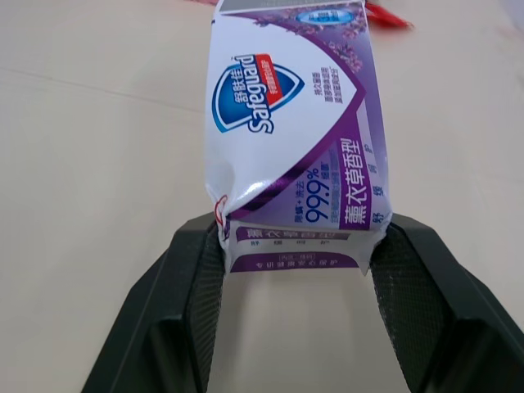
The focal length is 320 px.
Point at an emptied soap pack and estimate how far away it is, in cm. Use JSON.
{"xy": [297, 159], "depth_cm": 7.9}
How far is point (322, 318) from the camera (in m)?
0.103
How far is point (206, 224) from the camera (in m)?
0.085
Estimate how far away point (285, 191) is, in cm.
7.7
